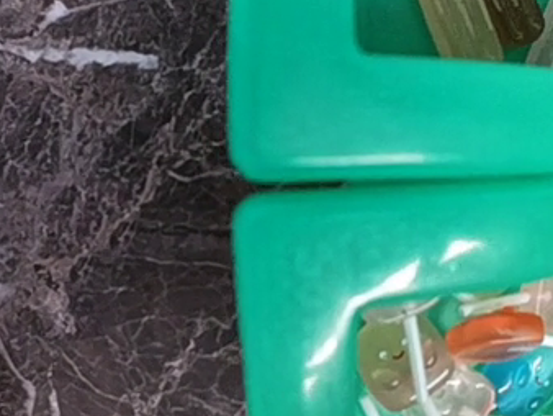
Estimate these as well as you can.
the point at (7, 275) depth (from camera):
18.3 centimetres.
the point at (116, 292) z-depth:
17.8 centimetres.
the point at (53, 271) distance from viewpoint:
18.0 centimetres.
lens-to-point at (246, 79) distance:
4.5 centimetres.
